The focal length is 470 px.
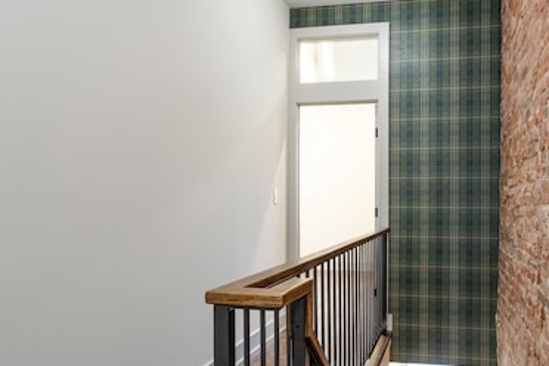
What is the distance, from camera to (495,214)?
158 inches

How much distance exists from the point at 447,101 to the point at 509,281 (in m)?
1.78

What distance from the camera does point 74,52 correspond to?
6.42 feet

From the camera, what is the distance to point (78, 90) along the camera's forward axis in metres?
1.97

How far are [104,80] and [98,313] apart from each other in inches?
38.2

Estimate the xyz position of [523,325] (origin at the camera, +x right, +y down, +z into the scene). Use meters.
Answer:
(1.53, 0.87, 2.65)

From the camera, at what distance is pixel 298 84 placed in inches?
181

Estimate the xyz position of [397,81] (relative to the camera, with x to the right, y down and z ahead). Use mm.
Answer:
(1179, -951, 4376)

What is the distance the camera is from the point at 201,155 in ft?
9.45

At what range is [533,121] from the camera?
2454mm

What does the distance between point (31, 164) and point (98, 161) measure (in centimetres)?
32

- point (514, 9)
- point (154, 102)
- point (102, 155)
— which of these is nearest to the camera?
point (102, 155)

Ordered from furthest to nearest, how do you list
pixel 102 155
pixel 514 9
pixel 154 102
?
1. pixel 514 9
2. pixel 154 102
3. pixel 102 155

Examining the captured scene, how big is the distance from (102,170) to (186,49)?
1016 millimetres

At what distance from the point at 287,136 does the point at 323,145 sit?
2.04 m

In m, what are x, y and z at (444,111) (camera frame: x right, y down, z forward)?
(1.59, -0.66, 4.22)

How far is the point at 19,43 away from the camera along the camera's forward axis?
1726mm

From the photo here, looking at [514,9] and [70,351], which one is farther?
[514,9]

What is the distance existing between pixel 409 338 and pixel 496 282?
0.97 metres

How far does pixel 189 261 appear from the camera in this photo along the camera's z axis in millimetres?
2692

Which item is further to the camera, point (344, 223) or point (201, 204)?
point (344, 223)

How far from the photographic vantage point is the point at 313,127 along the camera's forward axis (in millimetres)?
6550

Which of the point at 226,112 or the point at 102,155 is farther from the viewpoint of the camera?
the point at 226,112
